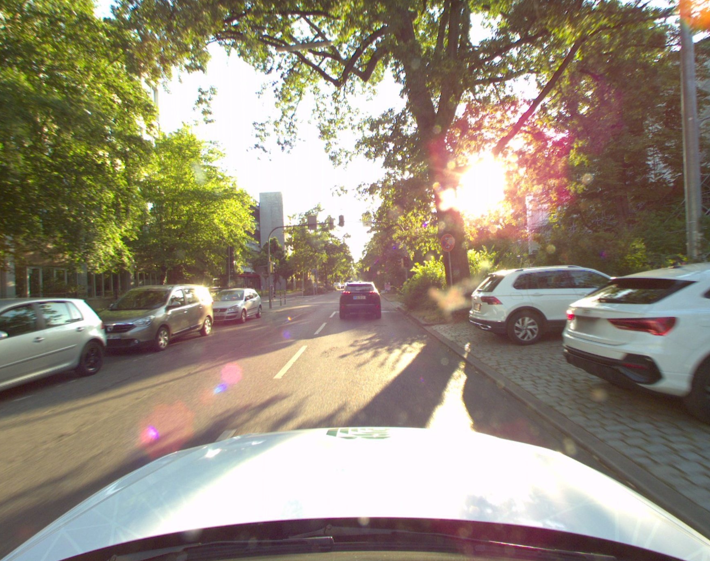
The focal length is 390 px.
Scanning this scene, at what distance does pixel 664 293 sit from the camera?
13.4 ft

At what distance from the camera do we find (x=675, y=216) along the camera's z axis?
25666mm

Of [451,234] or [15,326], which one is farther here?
[451,234]

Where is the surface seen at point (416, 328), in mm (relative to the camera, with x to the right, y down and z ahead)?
(2080, 1582, 13289)

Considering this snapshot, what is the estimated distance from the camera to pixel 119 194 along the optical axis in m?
12.2

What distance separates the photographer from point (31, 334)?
19.9 feet

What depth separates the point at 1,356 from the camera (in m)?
5.48

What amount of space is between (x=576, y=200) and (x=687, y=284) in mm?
27375

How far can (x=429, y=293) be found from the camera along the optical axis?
1810 cm

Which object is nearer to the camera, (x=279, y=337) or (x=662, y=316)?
(x=662, y=316)

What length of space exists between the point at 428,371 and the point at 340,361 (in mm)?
1792

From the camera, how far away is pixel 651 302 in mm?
3990

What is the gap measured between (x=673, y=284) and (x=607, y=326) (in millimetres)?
738

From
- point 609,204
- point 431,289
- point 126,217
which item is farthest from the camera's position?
point 609,204

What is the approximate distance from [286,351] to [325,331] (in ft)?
12.5

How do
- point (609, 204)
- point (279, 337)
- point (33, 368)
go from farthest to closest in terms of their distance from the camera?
point (609, 204) → point (279, 337) → point (33, 368)

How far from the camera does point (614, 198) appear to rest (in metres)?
26.4

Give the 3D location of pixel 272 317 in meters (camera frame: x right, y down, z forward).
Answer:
(-4.14, 1.81, 19.69)

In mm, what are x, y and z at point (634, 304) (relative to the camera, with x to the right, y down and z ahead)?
(2869, 239, 4067)

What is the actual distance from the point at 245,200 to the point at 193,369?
1839 centimetres

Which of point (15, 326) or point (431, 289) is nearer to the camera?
point (15, 326)

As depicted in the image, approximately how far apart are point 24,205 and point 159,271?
15.5m

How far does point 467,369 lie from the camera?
701 centimetres
